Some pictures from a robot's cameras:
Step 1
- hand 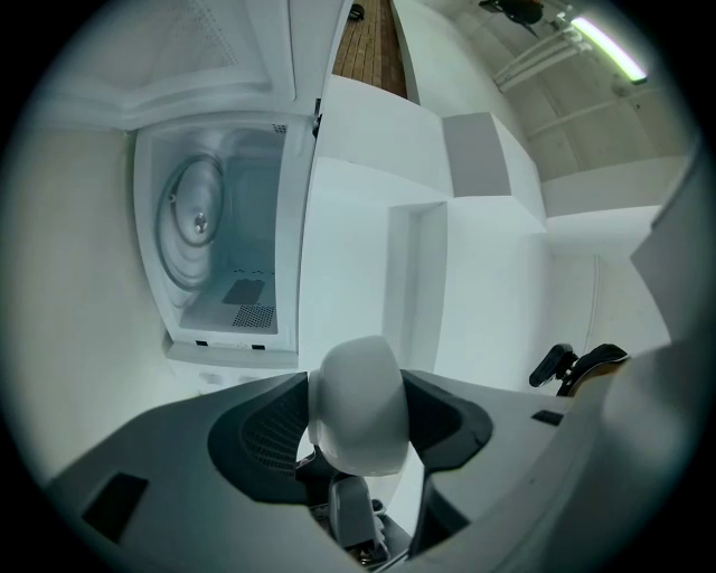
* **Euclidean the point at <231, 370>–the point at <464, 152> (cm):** 89.1
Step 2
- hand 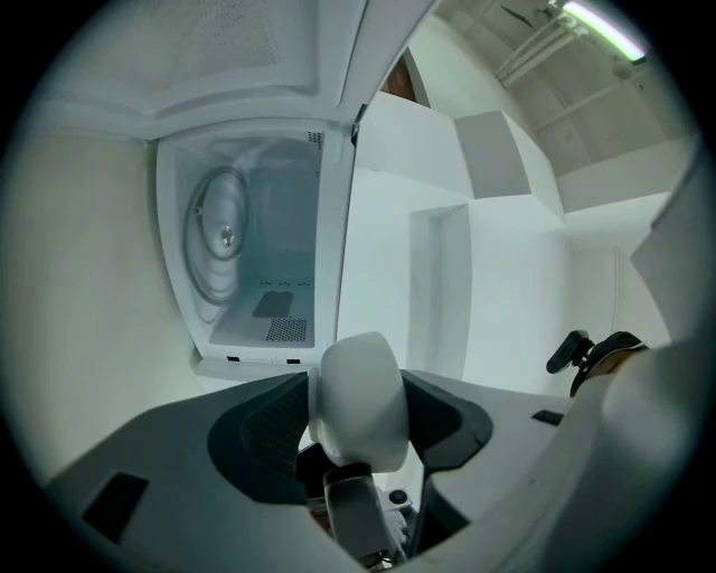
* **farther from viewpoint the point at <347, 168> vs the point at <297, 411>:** point at <347, 168>
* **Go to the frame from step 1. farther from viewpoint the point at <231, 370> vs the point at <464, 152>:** point at <464, 152>
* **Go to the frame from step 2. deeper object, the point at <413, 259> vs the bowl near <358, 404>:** point at <413, 259>
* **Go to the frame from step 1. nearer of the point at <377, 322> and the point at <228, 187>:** point at <228, 187>
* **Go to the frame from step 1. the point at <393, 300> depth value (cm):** 65.4
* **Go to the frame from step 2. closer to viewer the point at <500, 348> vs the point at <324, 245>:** point at <324, 245>
